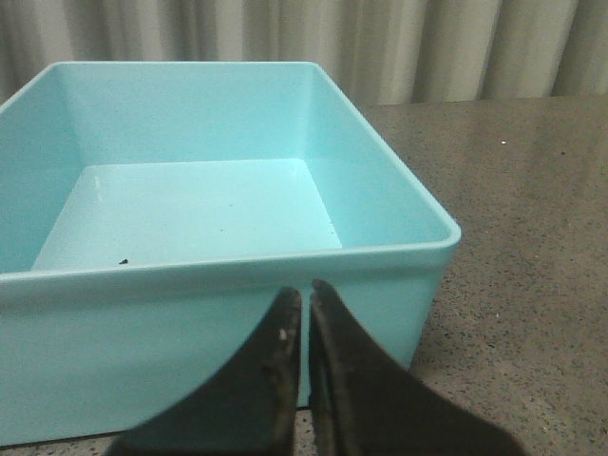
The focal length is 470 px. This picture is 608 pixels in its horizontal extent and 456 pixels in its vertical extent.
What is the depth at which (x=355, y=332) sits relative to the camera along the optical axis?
8.7 centimetres

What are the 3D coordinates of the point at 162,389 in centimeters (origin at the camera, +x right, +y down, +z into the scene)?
(-6.3, 8.0, 21.0)

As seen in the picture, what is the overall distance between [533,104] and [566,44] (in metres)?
0.103

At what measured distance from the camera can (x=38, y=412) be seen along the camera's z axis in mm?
204

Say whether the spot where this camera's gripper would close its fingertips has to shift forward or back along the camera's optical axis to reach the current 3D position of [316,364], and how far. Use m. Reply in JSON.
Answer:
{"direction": "back", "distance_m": 0.024}

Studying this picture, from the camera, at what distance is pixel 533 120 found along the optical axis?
673mm

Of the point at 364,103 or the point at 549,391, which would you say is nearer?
the point at 549,391

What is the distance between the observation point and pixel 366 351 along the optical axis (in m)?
0.080

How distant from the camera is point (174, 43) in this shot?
599 millimetres

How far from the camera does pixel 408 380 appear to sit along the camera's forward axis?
70mm

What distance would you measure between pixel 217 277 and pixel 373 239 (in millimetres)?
141

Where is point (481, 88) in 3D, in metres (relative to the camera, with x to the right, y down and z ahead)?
(0.271, -0.184, 0.725)

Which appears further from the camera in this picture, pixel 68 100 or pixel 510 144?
pixel 510 144

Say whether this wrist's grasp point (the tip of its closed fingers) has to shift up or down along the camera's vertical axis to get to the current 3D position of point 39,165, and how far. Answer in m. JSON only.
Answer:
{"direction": "up", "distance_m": 0.065}

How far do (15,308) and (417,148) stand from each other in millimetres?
467

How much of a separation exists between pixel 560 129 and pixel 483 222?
319 millimetres

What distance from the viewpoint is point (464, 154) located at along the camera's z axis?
1.811 ft

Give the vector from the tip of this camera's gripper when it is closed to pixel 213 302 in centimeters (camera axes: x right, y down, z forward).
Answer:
(-3.6, 0.4, 7.1)

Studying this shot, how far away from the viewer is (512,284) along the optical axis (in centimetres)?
34.2

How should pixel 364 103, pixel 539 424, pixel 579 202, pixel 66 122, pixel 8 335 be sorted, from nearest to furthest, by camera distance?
pixel 8 335 < pixel 539 424 < pixel 66 122 < pixel 579 202 < pixel 364 103

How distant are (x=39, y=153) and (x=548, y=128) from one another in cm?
60.9

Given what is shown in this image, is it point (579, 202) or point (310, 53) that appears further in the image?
point (310, 53)

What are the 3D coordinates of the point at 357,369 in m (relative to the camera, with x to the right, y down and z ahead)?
(0.008, 0.025, 0.073)

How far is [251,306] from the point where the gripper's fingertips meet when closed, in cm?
7.9

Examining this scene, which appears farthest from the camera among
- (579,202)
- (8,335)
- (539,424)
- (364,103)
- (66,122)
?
(364,103)

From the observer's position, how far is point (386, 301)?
0.207 metres

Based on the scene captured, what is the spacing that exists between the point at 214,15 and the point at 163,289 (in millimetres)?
520
